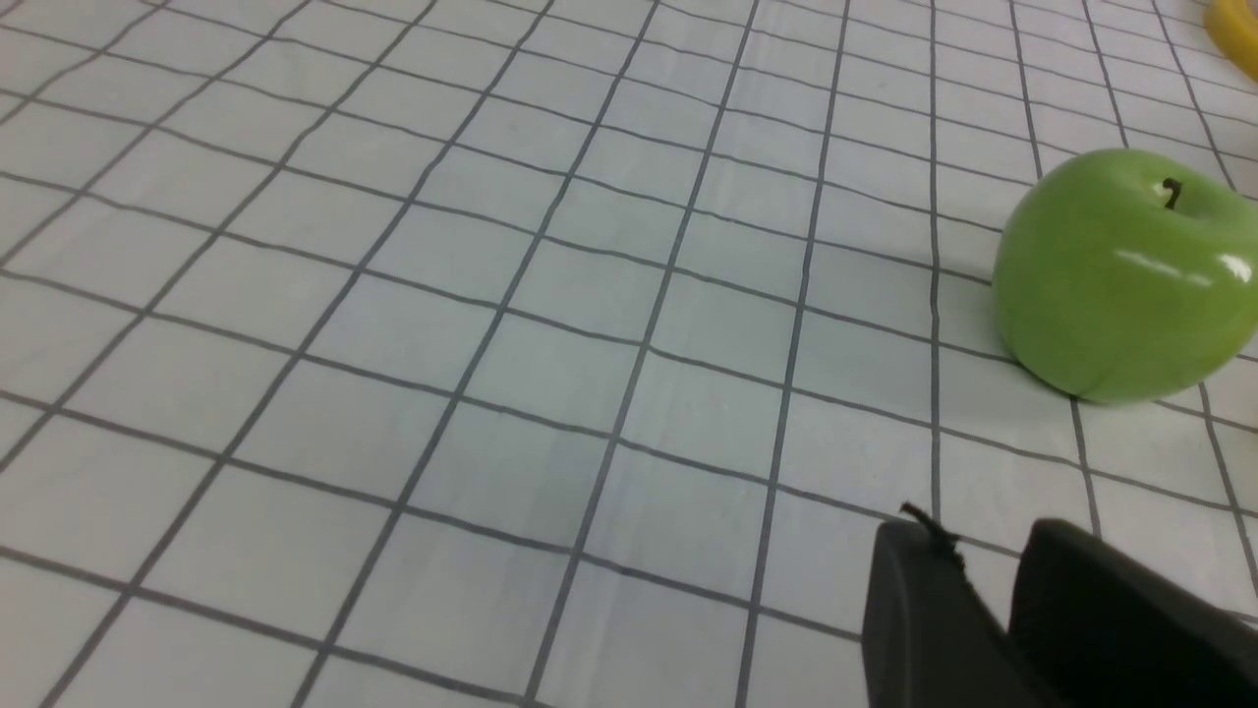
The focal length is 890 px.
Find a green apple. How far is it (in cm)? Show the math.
Location: (1124, 288)
Edge pixels: (1125, 149), (1125, 401)
Span in the image = 401 − 149 = 252 px
Physical span ≈ 8.0 cm
Depth = focal length × physical span / span in the image = 890 × 8.0 / 252 = 28.3 cm
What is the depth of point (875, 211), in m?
0.352
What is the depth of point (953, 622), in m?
0.091
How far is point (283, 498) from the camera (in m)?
0.224
